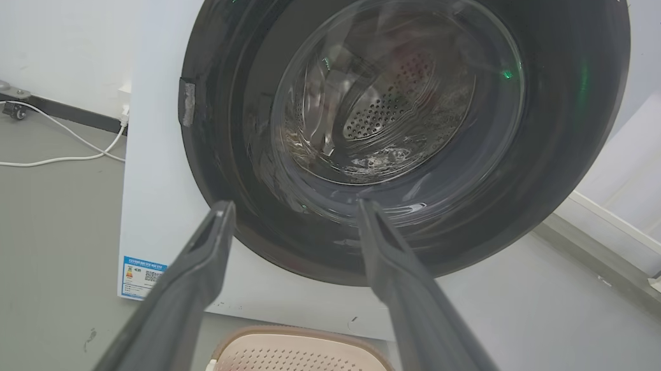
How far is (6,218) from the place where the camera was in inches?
23.15

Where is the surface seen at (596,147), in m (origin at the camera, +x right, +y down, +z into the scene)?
(0.316, -0.045, 0.387)

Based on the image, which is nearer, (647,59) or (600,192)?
(647,59)

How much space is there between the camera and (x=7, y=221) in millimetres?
585

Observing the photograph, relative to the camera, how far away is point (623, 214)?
1.54 m

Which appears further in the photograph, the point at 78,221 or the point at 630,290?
the point at 630,290

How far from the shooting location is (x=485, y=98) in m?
0.42

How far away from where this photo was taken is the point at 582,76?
0.36 m

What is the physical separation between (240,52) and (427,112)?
26.8cm

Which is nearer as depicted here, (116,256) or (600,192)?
(116,256)

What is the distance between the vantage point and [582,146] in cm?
39.7

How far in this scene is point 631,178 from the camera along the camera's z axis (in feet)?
4.86

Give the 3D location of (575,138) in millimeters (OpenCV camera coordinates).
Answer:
(298, -57, 396)

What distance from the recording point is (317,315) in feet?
2.05

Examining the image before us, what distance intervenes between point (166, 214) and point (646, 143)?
1.90 m

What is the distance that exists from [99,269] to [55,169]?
370 mm

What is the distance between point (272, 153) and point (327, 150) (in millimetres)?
94

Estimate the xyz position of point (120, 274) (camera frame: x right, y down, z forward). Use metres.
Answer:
(-0.363, 0.155, 0.504)

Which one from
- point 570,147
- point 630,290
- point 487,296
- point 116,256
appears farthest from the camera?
point 630,290

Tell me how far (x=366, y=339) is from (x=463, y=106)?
0.55 meters

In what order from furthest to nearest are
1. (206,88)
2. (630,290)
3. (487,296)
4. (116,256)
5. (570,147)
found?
(630,290)
(487,296)
(116,256)
(570,147)
(206,88)

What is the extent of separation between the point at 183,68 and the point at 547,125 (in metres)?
0.42

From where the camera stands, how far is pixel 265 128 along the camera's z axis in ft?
1.25
